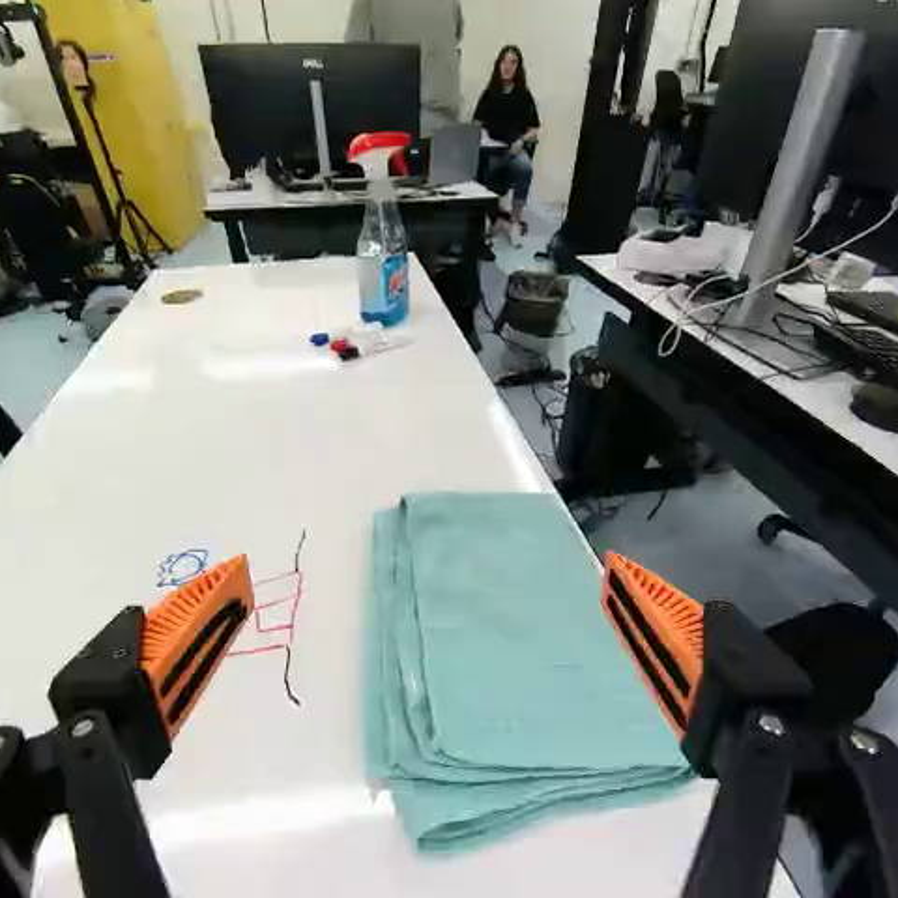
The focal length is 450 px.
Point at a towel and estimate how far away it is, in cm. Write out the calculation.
Location: (507, 648)
Edges: (452, 492), (543, 817)
Span in pixels = √((543 - 452)² + (817 - 492)²) = 337 px
Real span ≈ 24.0 cm
Depth = focal length · real span / span in pixels = 450 · 24.0 / 337 = 32.0 cm
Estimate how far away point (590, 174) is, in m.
3.065
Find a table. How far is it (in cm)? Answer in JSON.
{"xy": [163, 468], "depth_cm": 49.3}
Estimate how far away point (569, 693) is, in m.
0.292
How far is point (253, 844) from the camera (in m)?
0.245
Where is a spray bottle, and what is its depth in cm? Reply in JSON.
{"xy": [380, 274], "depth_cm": 70.0}
